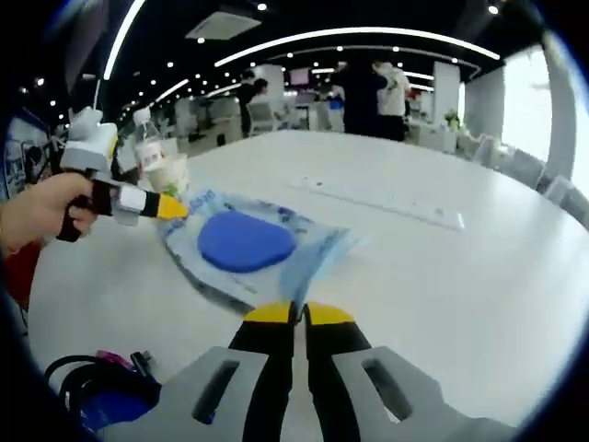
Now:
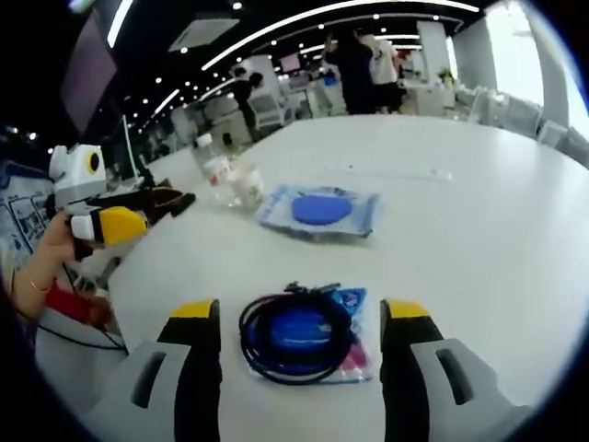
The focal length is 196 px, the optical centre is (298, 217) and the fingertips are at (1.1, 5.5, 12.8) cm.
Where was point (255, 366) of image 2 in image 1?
out of view
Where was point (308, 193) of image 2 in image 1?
[239, 209]
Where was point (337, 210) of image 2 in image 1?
[265, 250]
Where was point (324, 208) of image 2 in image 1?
[246, 243]
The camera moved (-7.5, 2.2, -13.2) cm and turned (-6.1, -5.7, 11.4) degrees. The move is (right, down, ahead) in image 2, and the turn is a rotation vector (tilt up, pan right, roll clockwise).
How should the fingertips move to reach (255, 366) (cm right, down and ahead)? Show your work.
Match in image 1: out of view, so can't triangulate
Depth by eye ≈ 14.8 cm
Right of the camera ≈ -4.3 cm
Down from the camera ≈ 14.7 cm
From the fingertips = (right, down, depth) − fingertips = (-4.3, 14.7, 14.8) − (1.1, 5.5, 12.8) = (-5.4, 9.2, 2.0) cm
Is that point where the fingertips would close? no
